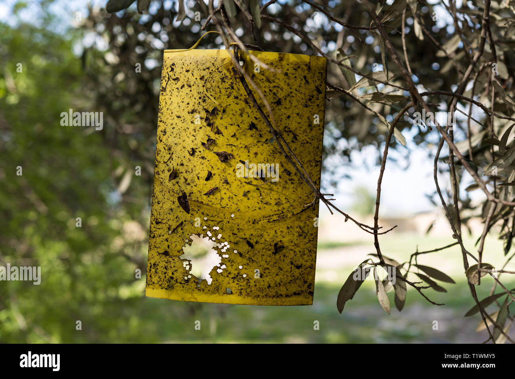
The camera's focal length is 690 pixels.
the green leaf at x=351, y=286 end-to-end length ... 5.2 cm.
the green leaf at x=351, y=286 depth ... 69.6 cm.
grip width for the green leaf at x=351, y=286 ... 1.5 cm.
